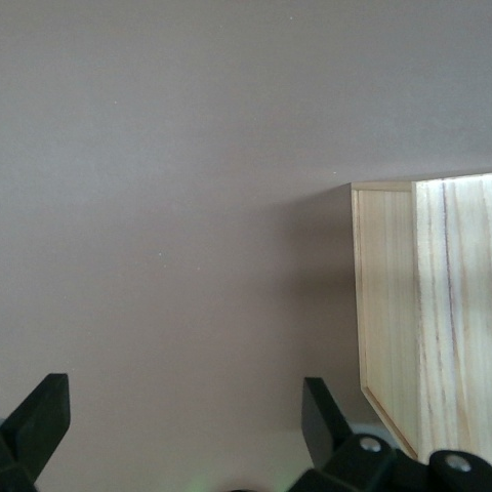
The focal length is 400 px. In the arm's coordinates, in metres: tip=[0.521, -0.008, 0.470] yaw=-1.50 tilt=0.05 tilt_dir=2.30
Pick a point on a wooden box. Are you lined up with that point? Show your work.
Wooden box: pixel (446, 246)
Spot straight below the gripper: (216, 254)
Gap right in the image ≈ 0.247 m
Gap up in the image ≈ 0.032 m
Image right, in the arm's axes = (cos(yaw), sin(yaw)) = (cos(-1.50), sin(-1.50)) = (0.071, -0.997)
Image up, in the arm's axes = (-sin(yaw), cos(yaw)) = (0.997, 0.071)
Move = gap right × image right + gap up × image up = 0.247 × (0.071, -0.997) + 0.032 × (0.997, 0.071) = (0.049, -0.244) m
Goal = tip + move = (0.521, -0.008) + (0.049, -0.244) = (0.570, -0.252) m
Length of the move = √(0.049² + (-0.244)²) = 0.249 m
Lined up (within 0.02 m)? 0.249 ≥ 0.02, so no
